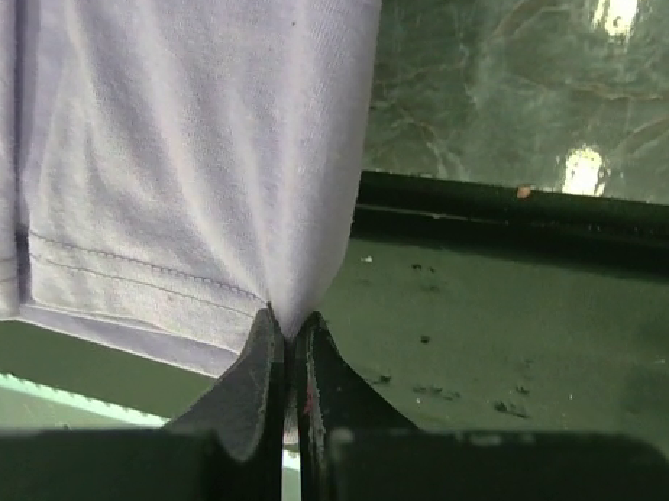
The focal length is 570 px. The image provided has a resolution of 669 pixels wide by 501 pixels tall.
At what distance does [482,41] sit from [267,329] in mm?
91

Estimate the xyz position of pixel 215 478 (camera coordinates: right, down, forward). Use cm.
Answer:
(-0.8, 1.5, 3.8)

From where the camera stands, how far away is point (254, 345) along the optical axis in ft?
0.38

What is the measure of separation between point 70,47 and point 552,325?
0.17 meters

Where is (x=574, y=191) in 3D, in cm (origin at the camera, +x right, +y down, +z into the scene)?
(6.6, -1.6, 16.0)

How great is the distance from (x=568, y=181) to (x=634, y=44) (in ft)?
0.12

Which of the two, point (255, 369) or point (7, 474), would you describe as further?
point (255, 369)

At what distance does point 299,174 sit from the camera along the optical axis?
0.404ft

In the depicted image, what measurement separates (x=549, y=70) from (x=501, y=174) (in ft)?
0.10

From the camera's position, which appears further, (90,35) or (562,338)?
(562,338)

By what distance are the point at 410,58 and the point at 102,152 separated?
91 millimetres

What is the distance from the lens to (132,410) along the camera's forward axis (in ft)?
0.89

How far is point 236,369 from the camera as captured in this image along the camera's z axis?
0.10 meters

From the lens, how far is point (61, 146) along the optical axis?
16.7 centimetres

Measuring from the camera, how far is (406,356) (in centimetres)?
20.6

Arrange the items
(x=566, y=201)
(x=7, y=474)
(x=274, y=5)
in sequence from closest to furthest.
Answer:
(x=7, y=474), (x=274, y=5), (x=566, y=201)

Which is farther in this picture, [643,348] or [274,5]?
[643,348]

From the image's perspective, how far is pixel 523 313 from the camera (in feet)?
0.60

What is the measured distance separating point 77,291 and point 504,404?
150mm

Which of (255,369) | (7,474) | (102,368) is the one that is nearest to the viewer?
(7,474)

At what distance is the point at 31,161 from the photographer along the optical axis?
17.5 cm

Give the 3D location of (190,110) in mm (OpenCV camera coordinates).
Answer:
(-39, -38, 150)

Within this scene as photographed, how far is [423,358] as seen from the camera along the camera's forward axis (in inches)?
8.03
